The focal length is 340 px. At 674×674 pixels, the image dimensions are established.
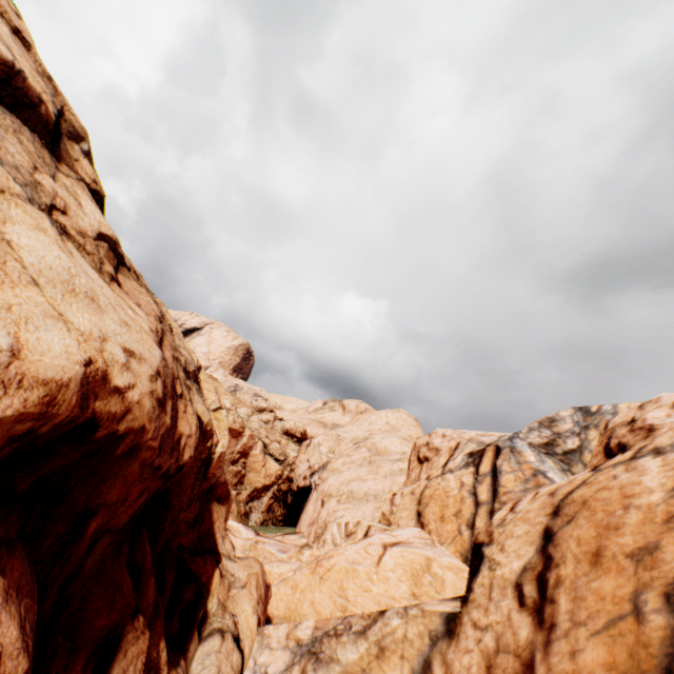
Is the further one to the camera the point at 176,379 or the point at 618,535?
the point at 176,379

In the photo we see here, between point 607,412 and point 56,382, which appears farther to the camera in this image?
point 607,412

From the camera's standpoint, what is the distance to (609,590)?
552cm

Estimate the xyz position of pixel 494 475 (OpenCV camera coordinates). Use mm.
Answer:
(7796, 6858, 16688)

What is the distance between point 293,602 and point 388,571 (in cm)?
439

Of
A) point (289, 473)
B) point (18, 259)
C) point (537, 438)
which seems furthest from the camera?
point (289, 473)

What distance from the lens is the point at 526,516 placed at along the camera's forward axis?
938cm

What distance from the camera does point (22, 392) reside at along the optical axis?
366 centimetres

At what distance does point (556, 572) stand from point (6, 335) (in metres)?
10.2

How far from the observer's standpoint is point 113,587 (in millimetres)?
6047

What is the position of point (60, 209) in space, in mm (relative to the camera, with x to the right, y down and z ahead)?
(-5342, -2472, 6512)

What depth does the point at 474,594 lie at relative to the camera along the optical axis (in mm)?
8828

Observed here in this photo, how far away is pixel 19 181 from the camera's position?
5.56 meters

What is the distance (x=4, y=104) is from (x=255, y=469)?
3098 cm

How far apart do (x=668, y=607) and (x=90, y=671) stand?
8.37 metres

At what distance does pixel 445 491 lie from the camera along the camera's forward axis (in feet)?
61.9

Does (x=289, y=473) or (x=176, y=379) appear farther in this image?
(x=289, y=473)

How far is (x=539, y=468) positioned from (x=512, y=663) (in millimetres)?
10436

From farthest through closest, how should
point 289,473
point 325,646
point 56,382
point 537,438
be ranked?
point 289,473, point 537,438, point 325,646, point 56,382

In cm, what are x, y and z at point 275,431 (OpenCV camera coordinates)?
(-687, 1051, 3756)

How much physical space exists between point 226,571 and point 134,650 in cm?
712

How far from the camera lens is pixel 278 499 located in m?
33.3

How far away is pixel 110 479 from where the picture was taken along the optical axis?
5566 mm
